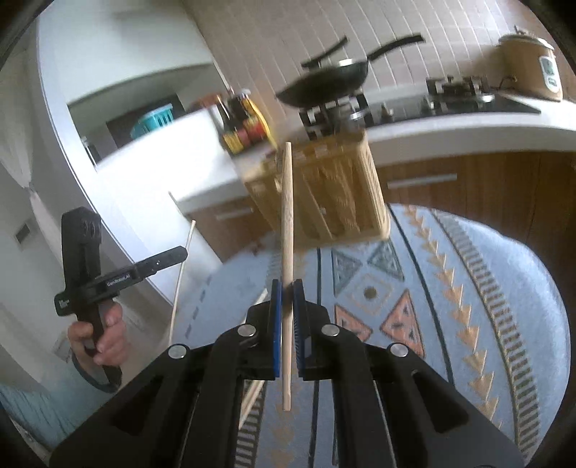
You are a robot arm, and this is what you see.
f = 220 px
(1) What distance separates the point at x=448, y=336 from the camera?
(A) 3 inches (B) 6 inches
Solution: B
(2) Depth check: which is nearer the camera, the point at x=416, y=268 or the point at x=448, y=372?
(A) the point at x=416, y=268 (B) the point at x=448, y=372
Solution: B
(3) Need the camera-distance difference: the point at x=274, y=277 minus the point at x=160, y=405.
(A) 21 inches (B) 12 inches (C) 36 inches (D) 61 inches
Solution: B
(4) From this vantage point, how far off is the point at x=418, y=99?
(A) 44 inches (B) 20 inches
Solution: B
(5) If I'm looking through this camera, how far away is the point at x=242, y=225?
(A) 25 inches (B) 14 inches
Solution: A
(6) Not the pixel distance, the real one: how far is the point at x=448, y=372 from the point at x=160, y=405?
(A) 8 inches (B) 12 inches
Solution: A
